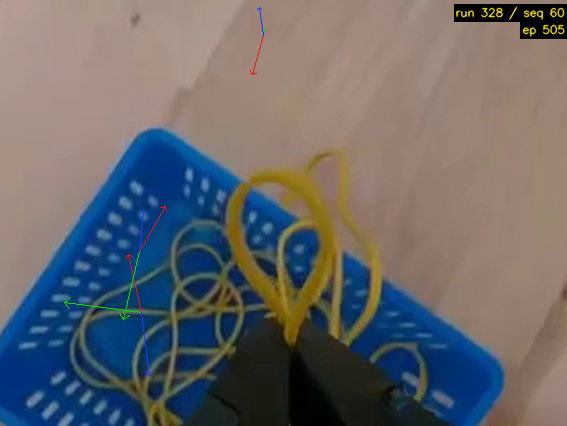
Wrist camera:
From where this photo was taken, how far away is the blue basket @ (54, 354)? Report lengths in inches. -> approx. 8.7 inches
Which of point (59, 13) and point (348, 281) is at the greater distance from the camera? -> point (59, 13)
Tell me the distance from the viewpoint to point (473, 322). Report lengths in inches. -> approx. 10.3 inches
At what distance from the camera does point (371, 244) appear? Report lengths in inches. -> approx. 10.2 inches
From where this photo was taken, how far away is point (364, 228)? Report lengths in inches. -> approx. 10.2 inches
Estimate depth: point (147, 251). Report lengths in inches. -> approx. 9.6 inches
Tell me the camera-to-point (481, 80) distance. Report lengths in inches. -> approx. 10.8 inches
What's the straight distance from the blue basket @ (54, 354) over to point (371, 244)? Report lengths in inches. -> approx. 5.6 inches
